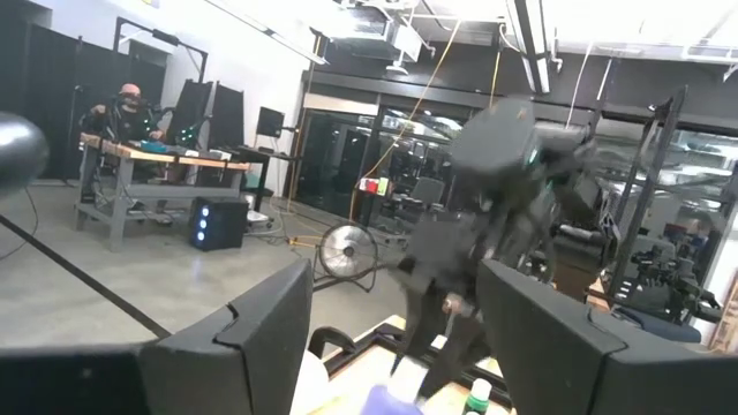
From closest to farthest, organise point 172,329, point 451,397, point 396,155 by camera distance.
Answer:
point 451,397 → point 172,329 → point 396,155

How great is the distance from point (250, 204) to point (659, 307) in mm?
4263

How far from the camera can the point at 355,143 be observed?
5.45m

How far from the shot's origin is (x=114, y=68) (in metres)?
3.98

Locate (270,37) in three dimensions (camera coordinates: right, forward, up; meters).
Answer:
(-1.360, 5.013, 2.344)

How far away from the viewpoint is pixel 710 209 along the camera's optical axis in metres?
3.84

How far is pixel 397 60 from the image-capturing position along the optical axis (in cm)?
534.0

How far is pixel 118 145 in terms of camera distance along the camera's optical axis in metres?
3.06

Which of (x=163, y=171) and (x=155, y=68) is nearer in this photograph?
(x=163, y=171)

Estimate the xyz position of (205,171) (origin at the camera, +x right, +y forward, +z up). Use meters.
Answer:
(-1.671, 3.763, 0.404)

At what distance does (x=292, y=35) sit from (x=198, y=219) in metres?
2.99

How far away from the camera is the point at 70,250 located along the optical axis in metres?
2.93

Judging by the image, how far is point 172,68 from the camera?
4.33 m

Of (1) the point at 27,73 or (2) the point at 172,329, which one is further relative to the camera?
(1) the point at 27,73

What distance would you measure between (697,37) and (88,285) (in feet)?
18.13

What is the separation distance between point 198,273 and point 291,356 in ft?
10.98

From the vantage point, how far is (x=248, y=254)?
12.423 feet

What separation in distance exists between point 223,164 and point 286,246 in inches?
46.36

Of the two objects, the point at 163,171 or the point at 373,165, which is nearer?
the point at 163,171

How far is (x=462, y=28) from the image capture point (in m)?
4.70

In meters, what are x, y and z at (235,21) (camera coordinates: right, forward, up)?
(-1.741, 4.768, 2.442)

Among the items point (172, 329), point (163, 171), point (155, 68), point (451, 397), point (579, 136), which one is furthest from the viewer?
point (155, 68)

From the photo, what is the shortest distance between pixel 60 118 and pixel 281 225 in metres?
2.59
